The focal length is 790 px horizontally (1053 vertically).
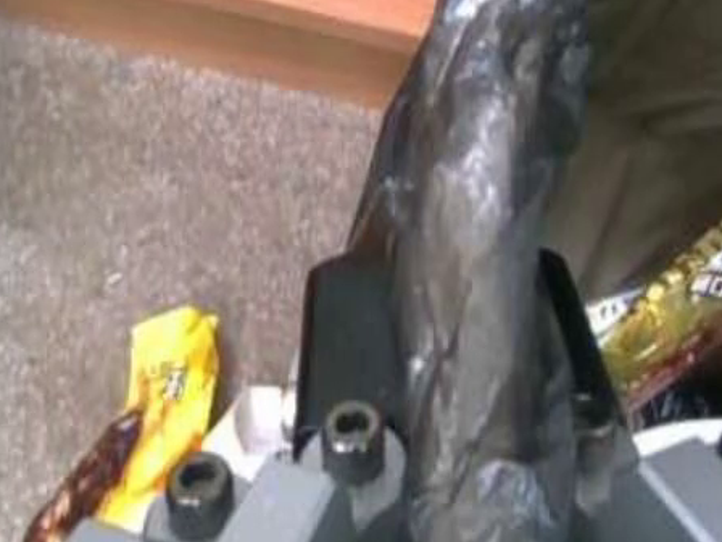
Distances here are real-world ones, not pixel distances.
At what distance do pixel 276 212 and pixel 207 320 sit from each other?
0.063 m

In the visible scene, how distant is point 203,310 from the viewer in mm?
414

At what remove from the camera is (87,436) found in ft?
1.287

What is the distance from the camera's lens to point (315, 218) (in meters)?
0.439

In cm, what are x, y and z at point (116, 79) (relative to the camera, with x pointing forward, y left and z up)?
(46.4, 14.5, 8.5)

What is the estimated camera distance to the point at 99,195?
0.434 m

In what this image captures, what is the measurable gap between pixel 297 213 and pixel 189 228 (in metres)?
0.059

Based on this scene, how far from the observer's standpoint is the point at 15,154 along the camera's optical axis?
1.440ft

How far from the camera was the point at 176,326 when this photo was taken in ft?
1.285

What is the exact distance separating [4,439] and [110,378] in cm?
5.3

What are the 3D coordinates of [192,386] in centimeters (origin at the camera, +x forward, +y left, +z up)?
(37.7, 8.0, -4.1)

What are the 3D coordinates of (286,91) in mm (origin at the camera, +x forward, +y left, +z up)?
(468, 45, 81)

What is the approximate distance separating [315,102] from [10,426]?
0.691 feet

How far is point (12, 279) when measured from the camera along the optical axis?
1.348ft

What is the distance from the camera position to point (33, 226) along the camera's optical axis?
16.66 inches

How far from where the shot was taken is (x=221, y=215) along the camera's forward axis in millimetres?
435
